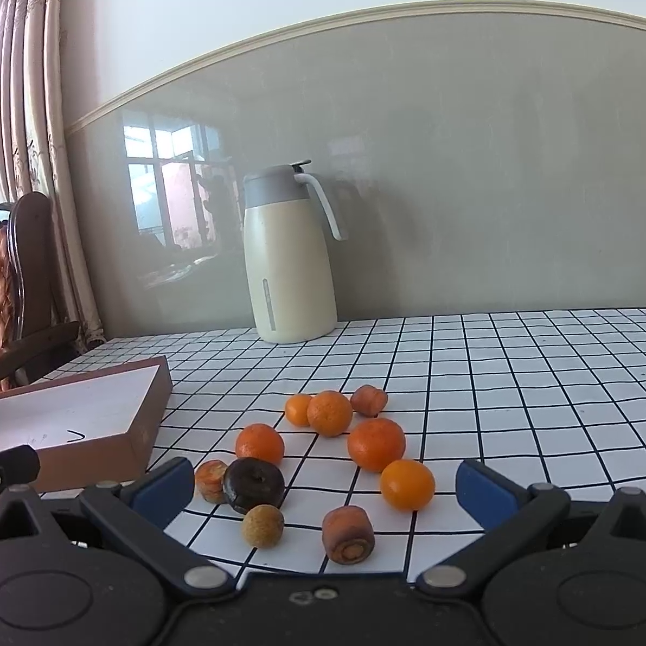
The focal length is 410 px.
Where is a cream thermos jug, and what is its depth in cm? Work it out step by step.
Pixel: (289, 258)
Edges: (245, 257), (326, 248)
Apparent size = √((326 - 245)² + (257 - 248)²) = 81 px
True size ≈ 12.5 cm
Depth = focal length × true size / apparent size = 410 × 12.5 / 81 = 63.3 cm
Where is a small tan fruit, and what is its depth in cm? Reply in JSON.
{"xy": [263, 525], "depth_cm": 23.0}
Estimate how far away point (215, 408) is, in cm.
44.4
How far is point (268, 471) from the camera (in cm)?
27.3
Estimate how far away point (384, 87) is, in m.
0.562
